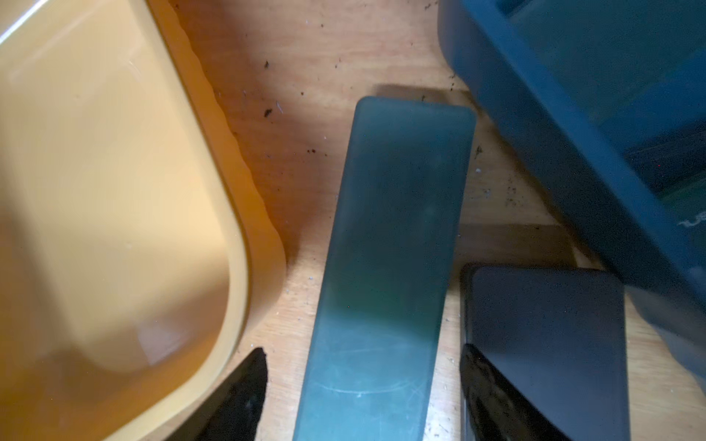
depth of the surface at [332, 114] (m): 0.172
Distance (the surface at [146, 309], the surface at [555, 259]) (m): 0.274
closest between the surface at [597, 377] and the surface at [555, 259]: surface at [597, 377]
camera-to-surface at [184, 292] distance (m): 0.176
